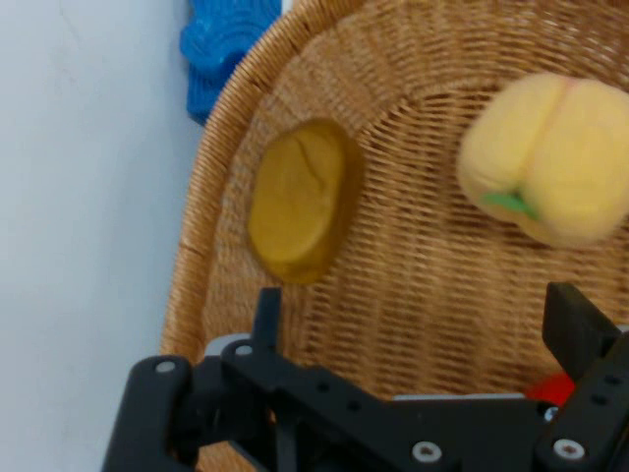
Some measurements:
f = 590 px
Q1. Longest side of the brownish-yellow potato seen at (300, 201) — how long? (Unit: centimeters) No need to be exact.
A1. 9 centimeters

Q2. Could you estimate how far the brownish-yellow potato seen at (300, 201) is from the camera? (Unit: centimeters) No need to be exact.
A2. 31 centimeters

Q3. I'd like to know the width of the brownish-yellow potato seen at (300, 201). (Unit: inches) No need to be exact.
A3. 2 inches

